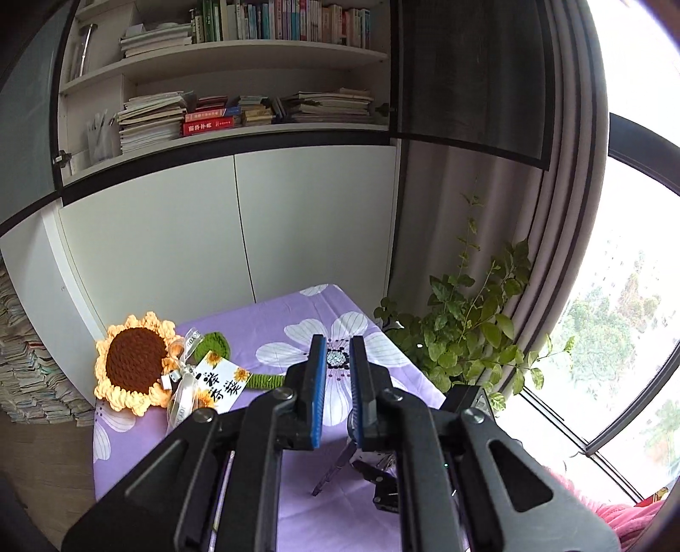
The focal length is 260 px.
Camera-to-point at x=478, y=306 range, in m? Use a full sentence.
The camera is separated from the point at x=478, y=306 by 0.674 metres.

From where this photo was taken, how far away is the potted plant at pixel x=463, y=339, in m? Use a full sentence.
The camera sees the potted plant at pixel x=463, y=339 at a depth of 0.650 metres.

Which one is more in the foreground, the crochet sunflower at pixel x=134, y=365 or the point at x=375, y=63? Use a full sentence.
The crochet sunflower at pixel x=134, y=365 and the point at x=375, y=63 differ in depth, and the closer of them is the crochet sunflower at pixel x=134, y=365.

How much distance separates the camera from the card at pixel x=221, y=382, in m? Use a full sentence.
The z-distance from the camera to the card at pixel x=221, y=382 is 0.348 metres.

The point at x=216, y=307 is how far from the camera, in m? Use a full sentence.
In this image, the depth of the point at x=216, y=307 is roughly 0.738 metres.

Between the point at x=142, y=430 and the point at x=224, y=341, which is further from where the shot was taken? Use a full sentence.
Between the point at x=142, y=430 and the point at x=224, y=341, the one that lies farther from the camera is the point at x=224, y=341.

